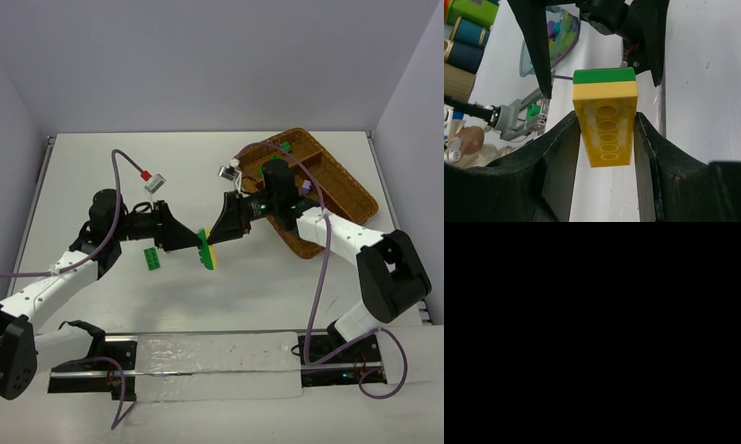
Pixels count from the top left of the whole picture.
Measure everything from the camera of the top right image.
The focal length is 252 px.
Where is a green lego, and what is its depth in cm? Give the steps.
Location: (603, 75)
Opposite edges: (572, 77), (634, 73)
Apparent size = sqrt((634 - 572)^2 + (77 - 73)^2) = 62 px
Actual size ≈ 3.2 cm
Distance = focal length * actual size / apparent size = 252 * 3.2 / 62 = 13.0 cm
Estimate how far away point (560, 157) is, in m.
0.094
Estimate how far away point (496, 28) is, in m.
2.186
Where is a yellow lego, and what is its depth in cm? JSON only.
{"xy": [605, 127], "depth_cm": 14.6}
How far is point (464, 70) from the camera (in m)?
2.176
